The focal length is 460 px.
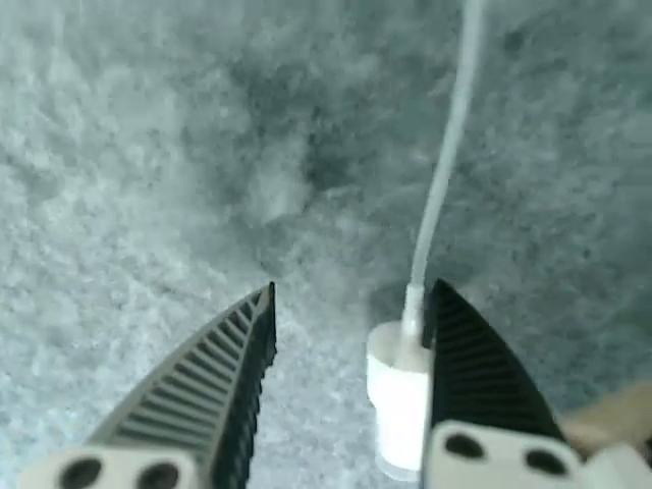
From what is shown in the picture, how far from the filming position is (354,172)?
0.12 meters

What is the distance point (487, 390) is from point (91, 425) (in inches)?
5.35

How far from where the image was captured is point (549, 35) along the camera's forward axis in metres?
0.10

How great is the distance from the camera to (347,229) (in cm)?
12.2

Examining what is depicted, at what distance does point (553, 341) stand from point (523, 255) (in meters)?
0.03

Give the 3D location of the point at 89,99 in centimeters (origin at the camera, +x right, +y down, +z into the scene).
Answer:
(-6.1, -3.9, 11.9)

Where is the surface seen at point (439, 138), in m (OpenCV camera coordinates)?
(0.028, -0.027, 0.111)

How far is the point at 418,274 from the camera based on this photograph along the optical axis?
12.5cm

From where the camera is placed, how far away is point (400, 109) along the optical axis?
0.358 ft

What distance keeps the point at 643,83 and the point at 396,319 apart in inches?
3.20

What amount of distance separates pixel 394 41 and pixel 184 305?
91mm

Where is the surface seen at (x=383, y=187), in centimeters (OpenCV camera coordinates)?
(1.5, -1.6, 11.7)

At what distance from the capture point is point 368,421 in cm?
14.5

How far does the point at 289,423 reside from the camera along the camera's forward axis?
0.487ft

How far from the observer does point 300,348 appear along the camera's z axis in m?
0.14

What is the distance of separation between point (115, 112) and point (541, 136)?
10.6 cm

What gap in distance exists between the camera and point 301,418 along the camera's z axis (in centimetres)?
14.7
